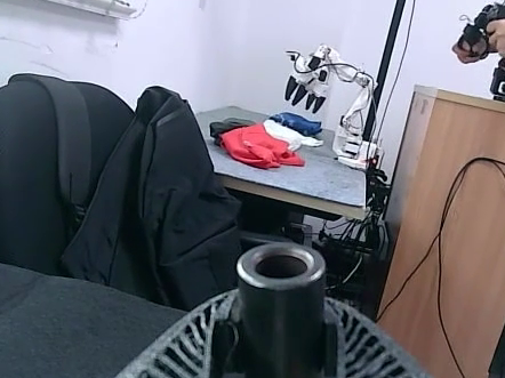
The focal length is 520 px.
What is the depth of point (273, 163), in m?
1.213
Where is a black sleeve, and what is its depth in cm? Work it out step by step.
Pixel: (281, 336)
Opposite edges: (241, 329), (323, 329)
Size in pixels = 323 - 241 = 82 px
Actual size ~ 1.9 cm
Distance = focal length * actual size / size in pixels = 520 * 1.9 / 82 = 12.0 cm
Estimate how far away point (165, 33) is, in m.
1.522
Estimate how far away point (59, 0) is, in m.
0.962
